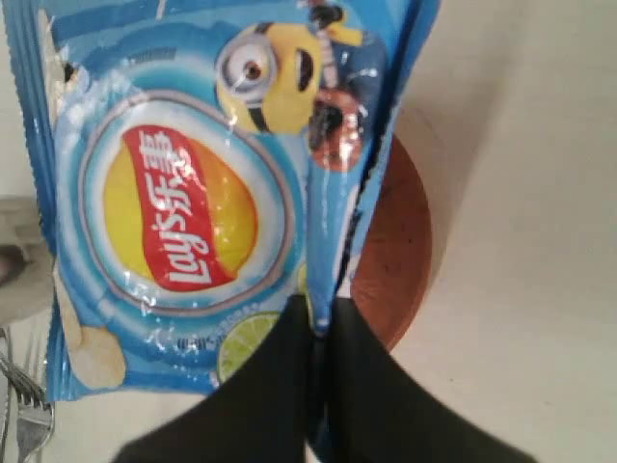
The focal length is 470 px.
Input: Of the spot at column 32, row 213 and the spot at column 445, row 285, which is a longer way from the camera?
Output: The spot at column 32, row 213.
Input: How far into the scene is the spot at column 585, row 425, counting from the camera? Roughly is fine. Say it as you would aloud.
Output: One hundred ninety-one millimetres.
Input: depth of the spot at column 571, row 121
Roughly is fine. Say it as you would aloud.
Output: One hundred seventy-nine millimetres.
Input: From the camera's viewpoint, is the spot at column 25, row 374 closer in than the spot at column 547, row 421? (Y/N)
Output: N.
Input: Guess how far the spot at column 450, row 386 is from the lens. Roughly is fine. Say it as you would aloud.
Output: Two hundred five millimetres.
